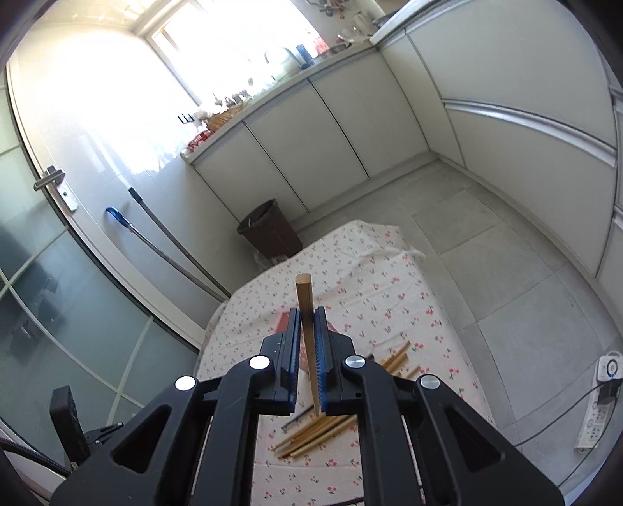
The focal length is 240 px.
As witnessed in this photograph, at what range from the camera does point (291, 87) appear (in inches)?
38.44

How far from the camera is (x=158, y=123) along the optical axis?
3.426 ft

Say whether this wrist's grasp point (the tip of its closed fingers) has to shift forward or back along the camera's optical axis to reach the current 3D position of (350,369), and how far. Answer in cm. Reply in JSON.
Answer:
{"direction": "back", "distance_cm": 5.4}

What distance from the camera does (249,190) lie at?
131.5 centimetres

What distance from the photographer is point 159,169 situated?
0.966 m

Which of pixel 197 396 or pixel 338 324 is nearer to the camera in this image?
pixel 197 396

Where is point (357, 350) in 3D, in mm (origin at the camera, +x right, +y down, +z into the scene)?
(84, 158, 380)

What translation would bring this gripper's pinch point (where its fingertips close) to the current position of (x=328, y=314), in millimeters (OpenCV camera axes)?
(42, 81, 355)

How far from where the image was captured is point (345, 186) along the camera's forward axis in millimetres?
1304

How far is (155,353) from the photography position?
1.743ft

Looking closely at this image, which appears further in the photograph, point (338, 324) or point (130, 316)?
point (130, 316)

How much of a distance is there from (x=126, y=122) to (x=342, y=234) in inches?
47.32

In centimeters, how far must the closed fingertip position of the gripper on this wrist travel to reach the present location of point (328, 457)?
28.2

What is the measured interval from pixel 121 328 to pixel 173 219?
61.0 centimetres

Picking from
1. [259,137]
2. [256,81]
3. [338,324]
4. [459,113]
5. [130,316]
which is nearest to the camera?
[338,324]

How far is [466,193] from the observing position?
33.75 inches

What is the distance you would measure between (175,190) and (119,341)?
0.821m

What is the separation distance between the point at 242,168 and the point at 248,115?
1.002ft

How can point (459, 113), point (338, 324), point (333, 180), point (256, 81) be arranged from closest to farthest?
point (338, 324), point (459, 113), point (333, 180), point (256, 81)

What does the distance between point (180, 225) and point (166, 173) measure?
1.004 ft

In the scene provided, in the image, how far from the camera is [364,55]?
0.850 m

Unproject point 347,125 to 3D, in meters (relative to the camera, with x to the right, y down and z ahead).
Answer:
(0.204, -0.682, 1.092)

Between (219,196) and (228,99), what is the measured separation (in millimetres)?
838

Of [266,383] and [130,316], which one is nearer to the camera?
[266,383]

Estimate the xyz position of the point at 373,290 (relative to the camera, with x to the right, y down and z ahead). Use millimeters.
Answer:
(130, 66, 459)

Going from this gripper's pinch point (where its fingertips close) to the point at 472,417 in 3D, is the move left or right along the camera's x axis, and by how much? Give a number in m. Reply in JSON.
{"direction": "right", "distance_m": 0.048}

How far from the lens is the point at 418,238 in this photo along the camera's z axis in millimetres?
859
